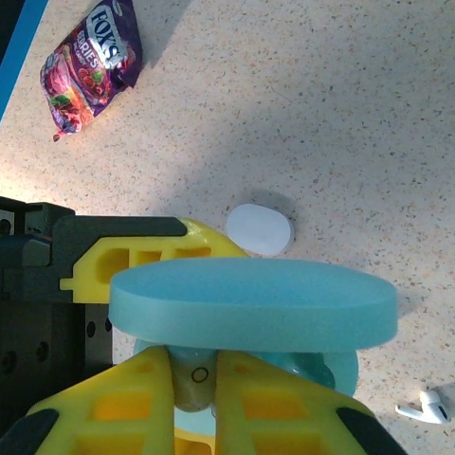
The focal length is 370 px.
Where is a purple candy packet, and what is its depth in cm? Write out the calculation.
Location: (89, 71)
Edge pixels: (50, 110), (137, 23)
Size in pixels = sqrt((137 - 50)^2 + (110 - 23)^2) = 123 px
Real size ≈ 14.5 cm
Depth = focal length * real size / size in pixels = 370 * 14.5 / 123 = 43.6 cm
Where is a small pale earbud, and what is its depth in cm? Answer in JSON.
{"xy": [433, 408], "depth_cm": 26.2}
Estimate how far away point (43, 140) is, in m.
0.501
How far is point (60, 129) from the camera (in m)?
0.454
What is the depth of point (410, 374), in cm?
28.0
